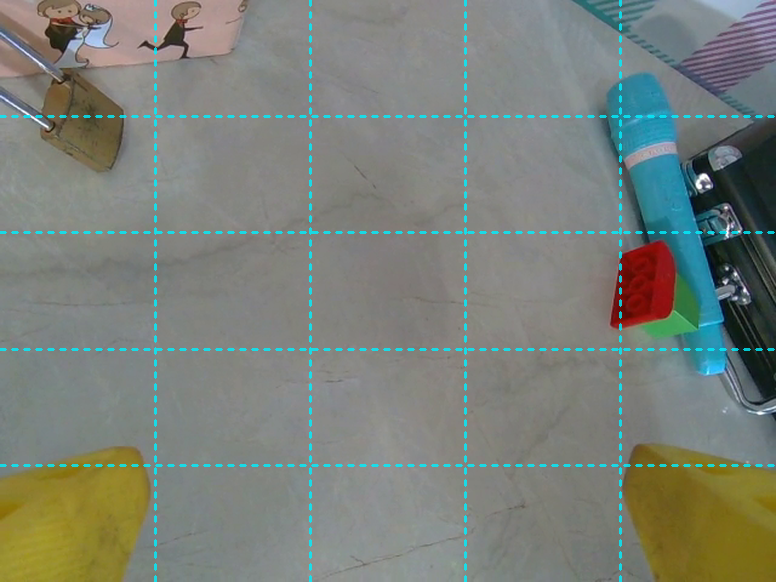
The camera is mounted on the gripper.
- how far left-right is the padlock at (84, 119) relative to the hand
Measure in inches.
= left by 4.5
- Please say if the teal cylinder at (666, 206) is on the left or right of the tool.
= right
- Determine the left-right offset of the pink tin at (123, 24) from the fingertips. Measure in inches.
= left by 4.2
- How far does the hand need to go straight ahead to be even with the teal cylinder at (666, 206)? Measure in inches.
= 11.0
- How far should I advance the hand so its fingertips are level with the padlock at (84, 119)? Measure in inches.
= 4.9
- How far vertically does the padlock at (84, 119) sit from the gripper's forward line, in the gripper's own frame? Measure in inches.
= up by 2.1
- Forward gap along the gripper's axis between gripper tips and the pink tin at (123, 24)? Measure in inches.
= 6.0
